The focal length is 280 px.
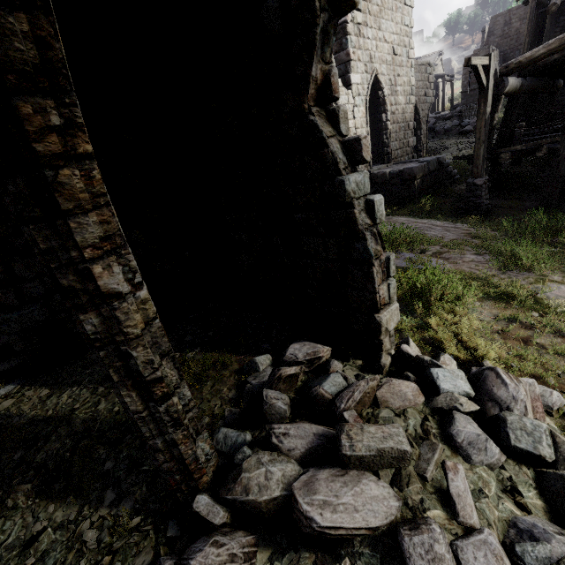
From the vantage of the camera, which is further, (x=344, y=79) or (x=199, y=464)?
(x=344, y=79)

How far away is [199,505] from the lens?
8.89 ft

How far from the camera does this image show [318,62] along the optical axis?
137 inches

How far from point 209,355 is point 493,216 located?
9883 mm

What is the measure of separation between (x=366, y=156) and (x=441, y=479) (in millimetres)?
3708

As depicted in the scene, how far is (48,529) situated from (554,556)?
16.1 ft

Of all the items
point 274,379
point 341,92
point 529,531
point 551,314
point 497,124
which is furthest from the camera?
point 497,124

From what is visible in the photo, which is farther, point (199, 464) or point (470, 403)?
point (470, 403)

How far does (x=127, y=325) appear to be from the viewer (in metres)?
2.17

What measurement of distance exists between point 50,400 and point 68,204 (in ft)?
16.8

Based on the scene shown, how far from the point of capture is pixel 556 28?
17.8m

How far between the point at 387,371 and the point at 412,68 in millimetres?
17188

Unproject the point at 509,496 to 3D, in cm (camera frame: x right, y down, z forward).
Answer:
(205, 193, 255)

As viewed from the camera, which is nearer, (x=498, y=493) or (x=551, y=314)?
(x=498, y=493)

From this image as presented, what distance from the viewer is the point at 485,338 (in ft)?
15.6

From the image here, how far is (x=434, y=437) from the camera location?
2.91 m

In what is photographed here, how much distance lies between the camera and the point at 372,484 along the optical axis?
252cm

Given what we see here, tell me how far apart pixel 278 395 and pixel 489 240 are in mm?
7662

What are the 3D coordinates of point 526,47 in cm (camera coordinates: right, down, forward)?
(1921, -1852, 2223)

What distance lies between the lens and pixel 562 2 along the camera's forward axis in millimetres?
17188

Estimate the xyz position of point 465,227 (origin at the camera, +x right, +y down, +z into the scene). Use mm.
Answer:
(5760, -1735, 8883)

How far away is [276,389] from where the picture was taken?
388 centimetres

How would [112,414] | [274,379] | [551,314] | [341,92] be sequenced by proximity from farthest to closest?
[341,92] > [551,314] > [112,414] > [274,379]
